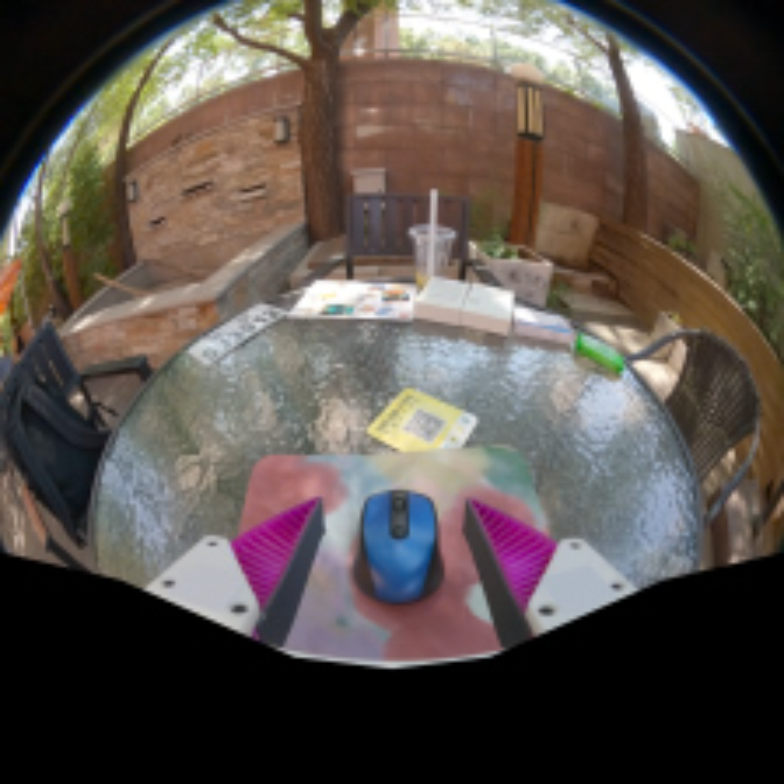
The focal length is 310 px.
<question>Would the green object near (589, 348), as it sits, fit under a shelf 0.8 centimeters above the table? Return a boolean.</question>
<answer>false</answer>
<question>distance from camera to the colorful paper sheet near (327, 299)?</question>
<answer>52.5 centimeters</answer>
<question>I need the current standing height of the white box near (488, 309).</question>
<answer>2.4 centimeters</answer>
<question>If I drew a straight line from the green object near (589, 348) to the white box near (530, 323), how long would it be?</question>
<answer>10.3 centimeters</answer>
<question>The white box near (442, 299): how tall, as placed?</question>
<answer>2.6 centimeters</answer>
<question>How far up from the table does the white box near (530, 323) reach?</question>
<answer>1.7 centimeters</answer>
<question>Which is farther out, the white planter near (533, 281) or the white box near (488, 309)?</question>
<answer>the white planter</answer>
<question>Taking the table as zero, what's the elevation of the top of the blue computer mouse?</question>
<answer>4.1 centimeters</answer>
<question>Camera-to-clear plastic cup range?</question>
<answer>49.6 centimeters</answer>
